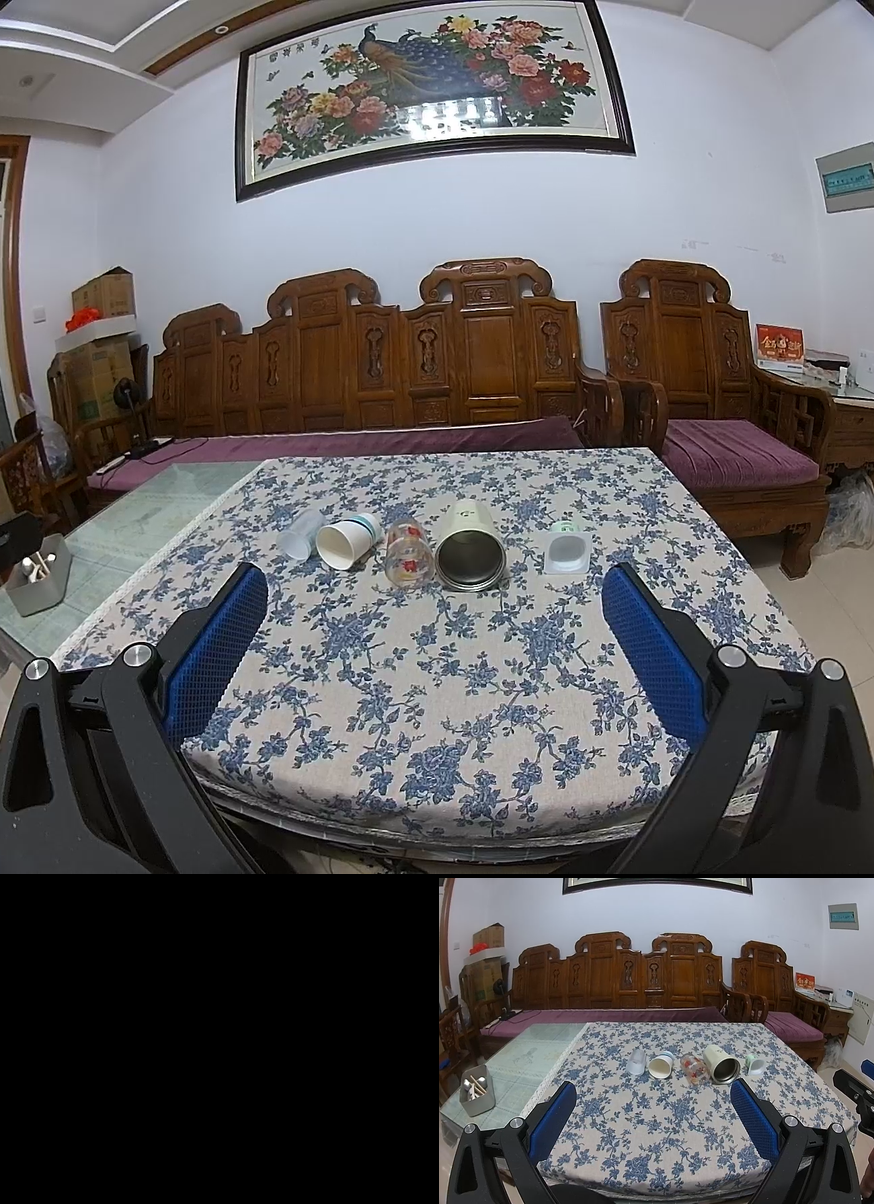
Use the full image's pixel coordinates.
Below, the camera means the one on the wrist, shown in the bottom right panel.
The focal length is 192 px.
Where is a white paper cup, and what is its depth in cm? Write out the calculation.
Pixel: (661, 1064)
Opposite edges: (661, 1053), (661, 1079)
Apparent size = 1079 - 1053 = 26 px
Physical size ≈ 8.0 cm
Depth = focal length × physical size / apparent size = 192 × 8.0 / 26 = 59.1 cm
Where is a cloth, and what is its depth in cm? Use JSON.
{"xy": [654, 1127], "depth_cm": 40.4}
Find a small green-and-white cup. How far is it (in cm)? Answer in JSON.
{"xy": [755, 1064], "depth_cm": 58.6}
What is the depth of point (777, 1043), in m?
0.772
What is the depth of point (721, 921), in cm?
147.5
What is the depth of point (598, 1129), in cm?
39.3
